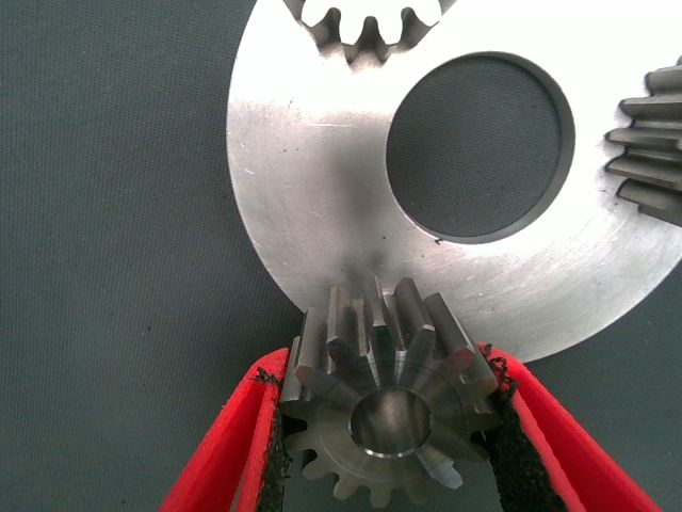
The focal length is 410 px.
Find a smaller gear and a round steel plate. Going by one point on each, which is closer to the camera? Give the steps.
Smaller gear: at (389, 410), depth: about 8.0 cm
Round steel plate: at (310, 172), depth: about 11.2 cm
Depths: 8.0 < 11.2
Answer: smaller gear
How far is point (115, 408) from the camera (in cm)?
14.7
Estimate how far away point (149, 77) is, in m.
0.113
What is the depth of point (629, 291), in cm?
12.2
